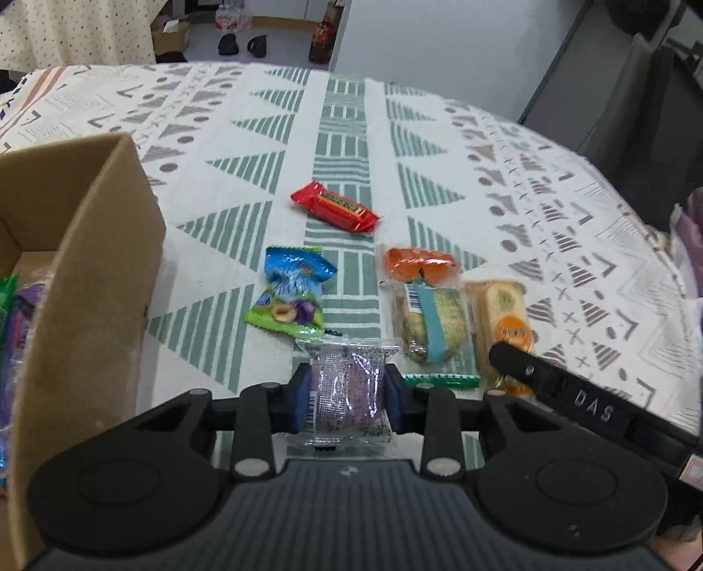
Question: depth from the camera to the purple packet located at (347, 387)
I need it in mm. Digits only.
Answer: 134

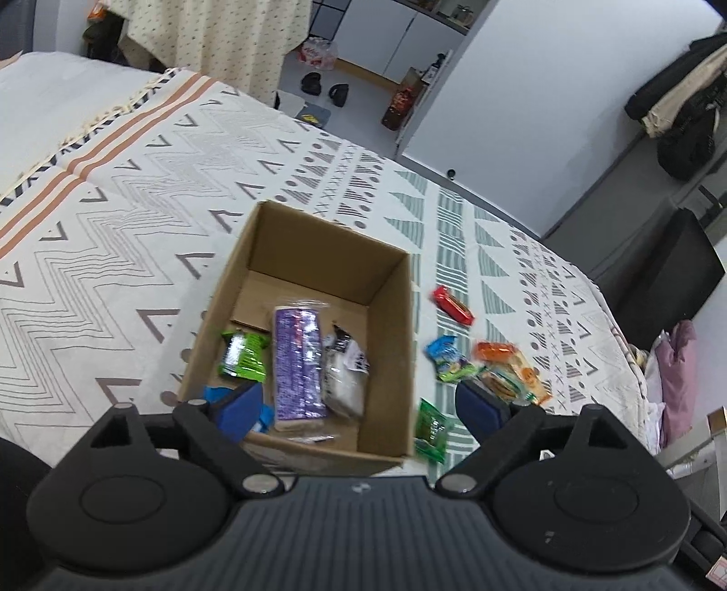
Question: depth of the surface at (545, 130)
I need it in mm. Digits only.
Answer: 1225

